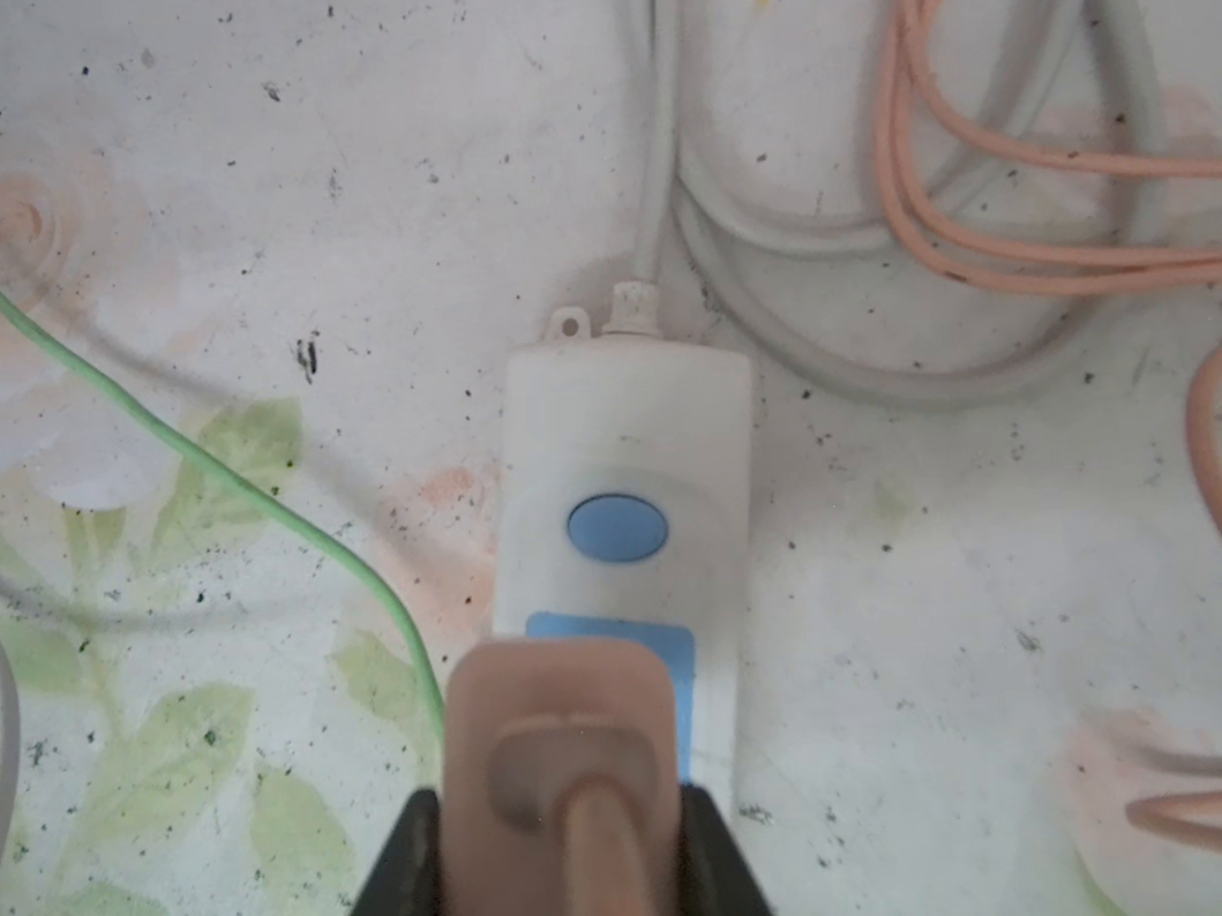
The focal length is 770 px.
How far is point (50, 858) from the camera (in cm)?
20.7
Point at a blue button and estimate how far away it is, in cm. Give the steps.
Position in the image: (616, 528)
Endpoints: (567, 528), (668, 528)
Size in the image = 668 - 567 = 101 px
Actual size ≈ 2.0 cm
Distance = focal length × actual size / size in the image = 770 × 2.0 / 101 = 15.2 cm
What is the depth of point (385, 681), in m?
0.19
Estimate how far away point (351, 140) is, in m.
0.20
